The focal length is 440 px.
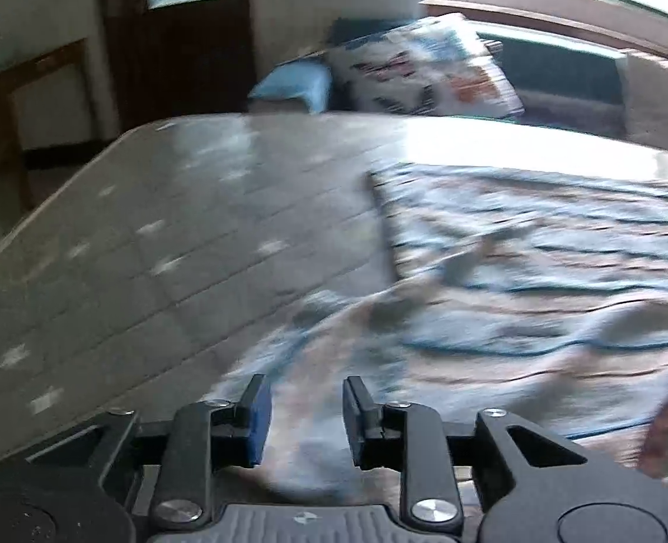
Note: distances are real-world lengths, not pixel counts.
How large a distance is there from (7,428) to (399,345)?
0.25 meters

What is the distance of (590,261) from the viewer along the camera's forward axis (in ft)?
1.08

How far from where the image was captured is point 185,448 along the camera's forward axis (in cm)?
7.9

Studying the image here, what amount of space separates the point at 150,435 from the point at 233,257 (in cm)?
25.2

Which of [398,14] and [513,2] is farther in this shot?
[513,2]

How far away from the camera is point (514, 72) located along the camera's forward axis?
1649 millimetres

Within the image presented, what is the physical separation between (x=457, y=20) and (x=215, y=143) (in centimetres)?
145.3

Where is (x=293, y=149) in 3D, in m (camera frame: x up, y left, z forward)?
(0.149, 0.048, 0.515)

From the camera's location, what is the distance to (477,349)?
0.25m

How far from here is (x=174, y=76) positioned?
2.08 meters

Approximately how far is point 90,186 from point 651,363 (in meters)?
0.57

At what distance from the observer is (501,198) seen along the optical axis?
412mm

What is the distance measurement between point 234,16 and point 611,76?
1.83m

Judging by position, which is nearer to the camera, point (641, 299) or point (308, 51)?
point (641, 299)

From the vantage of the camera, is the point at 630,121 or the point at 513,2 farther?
the point at 513,2

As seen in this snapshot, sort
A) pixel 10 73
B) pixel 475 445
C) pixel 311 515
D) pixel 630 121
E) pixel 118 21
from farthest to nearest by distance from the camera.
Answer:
pixel 118 21
pixel 630 121
pixel 10 73
pixel 475 445
pixel 311 515

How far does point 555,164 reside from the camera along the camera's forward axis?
49.2 centimetres

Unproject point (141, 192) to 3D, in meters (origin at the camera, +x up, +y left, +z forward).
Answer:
(0.087, 0.208, 0.437)

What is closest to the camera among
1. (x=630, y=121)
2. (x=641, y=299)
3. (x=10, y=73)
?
(x=641, y=299)

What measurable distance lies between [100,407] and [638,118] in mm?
2189

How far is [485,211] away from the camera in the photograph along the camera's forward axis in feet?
1.28

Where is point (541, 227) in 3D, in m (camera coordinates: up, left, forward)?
(0.042, -0.193, 0.372)

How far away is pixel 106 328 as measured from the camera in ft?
0.89
